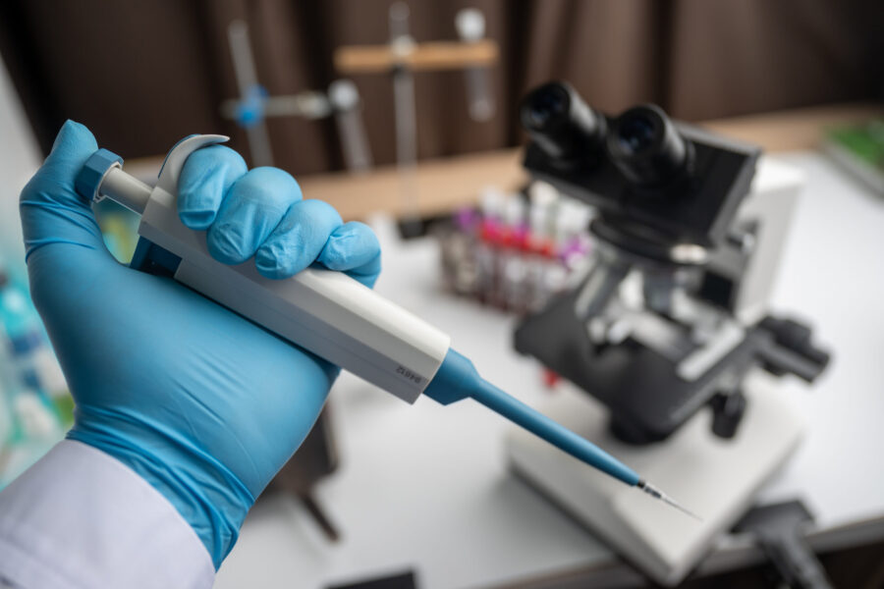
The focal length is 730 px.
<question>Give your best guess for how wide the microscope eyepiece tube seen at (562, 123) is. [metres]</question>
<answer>Around 0.032 m</answer>
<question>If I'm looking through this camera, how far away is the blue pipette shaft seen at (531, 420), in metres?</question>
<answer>Around 0.281 m</answer>
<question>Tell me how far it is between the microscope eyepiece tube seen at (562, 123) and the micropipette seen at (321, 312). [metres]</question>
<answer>Around 0.161 m</answer>
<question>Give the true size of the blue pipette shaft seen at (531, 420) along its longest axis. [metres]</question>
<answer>Around 0.117 m</answer>
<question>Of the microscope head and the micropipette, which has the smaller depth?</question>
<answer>The micropipette</answer>
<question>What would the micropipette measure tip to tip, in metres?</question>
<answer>Around 0.266 m</answer>
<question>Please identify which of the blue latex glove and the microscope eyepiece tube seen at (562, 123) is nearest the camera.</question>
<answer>The blue latex glove</answer>
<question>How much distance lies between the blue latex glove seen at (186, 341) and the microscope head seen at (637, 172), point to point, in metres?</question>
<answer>Around 0.215 m</answer>
